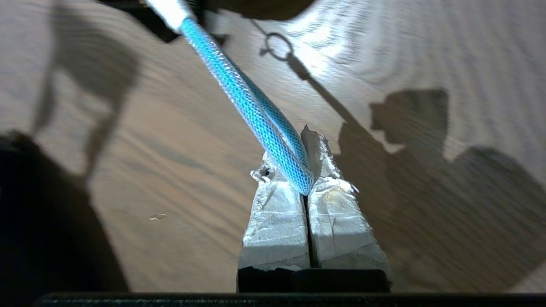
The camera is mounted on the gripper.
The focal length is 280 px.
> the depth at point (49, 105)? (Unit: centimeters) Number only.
35.7
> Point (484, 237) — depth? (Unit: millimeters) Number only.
255
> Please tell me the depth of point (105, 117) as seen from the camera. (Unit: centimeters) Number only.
33.7
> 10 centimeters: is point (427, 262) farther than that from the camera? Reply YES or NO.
YES
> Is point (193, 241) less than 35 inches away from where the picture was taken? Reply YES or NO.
YES
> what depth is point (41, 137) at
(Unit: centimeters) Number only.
37.9
